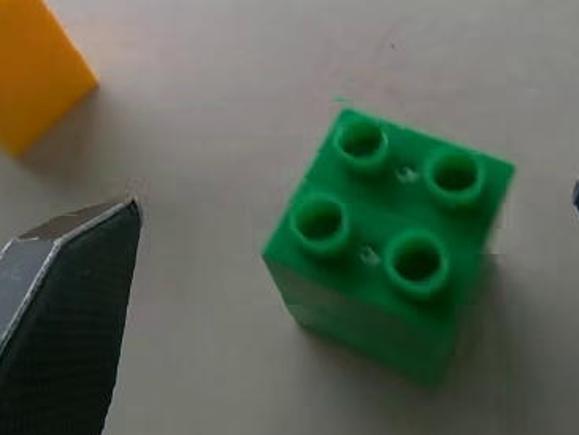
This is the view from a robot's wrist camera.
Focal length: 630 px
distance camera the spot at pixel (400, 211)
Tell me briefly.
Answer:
About 9.5cm.
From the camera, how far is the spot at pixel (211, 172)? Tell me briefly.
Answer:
Around 14.3cm.
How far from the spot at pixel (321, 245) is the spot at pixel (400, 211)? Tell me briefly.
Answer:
About 1.4cm.
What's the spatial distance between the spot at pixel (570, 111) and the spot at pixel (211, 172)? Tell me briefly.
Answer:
Roughly 8.0cm in a straight line.
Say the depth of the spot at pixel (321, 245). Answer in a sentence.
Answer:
I'd estimate 9.2cm.
